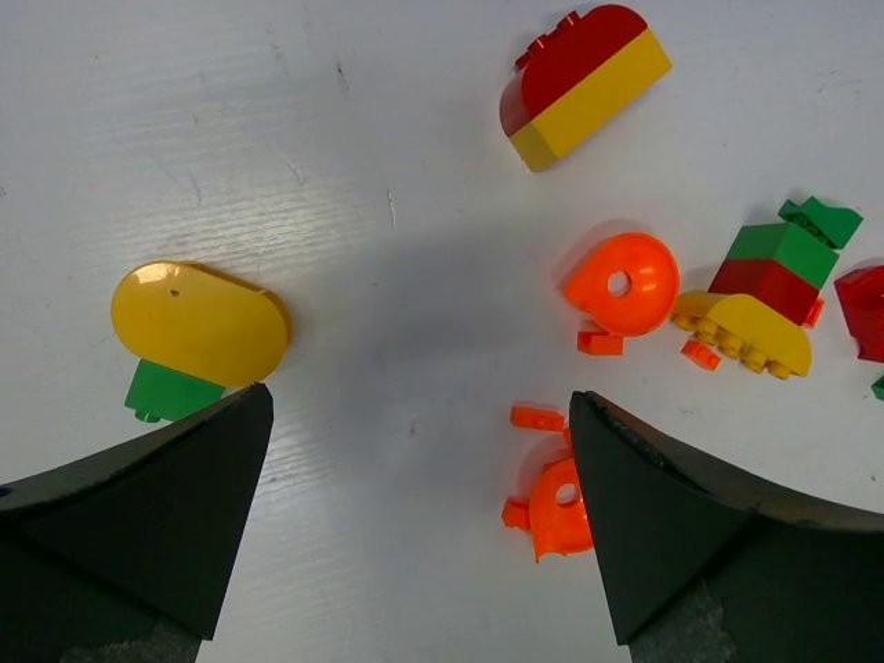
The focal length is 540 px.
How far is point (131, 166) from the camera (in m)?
0.22
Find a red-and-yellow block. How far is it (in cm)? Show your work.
Position in the image: (584, 69)
Edges: (541, 37), (607, 119)
Size in pixels = sqrt((607 - 541)**2 + (119 - 37)**2) = 105 px
Real size ~ 4.2 cm
Distance = focal length * real size / size in pixels = 540 * 4.2 / 105 = 21.6 cm
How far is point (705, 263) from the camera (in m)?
0.27
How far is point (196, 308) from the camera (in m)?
0.20
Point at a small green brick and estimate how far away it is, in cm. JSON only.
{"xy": [833, 227], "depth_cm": 26.6}
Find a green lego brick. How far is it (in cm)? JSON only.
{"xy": [167, 394], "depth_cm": 20.7}
